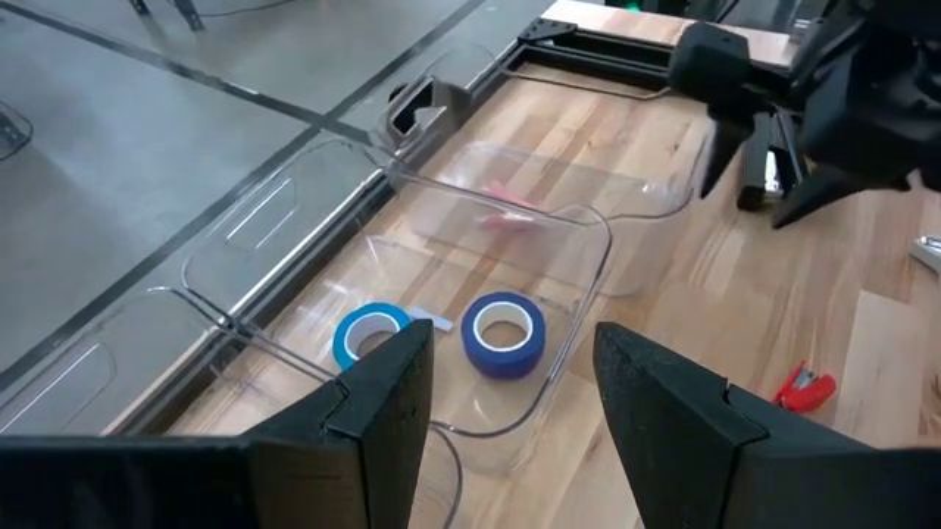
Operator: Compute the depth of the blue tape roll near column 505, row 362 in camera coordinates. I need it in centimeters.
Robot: I'd estimate 33.9 cm.
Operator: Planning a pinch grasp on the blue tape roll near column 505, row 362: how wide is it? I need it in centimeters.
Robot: Maybe 6.0 cm.
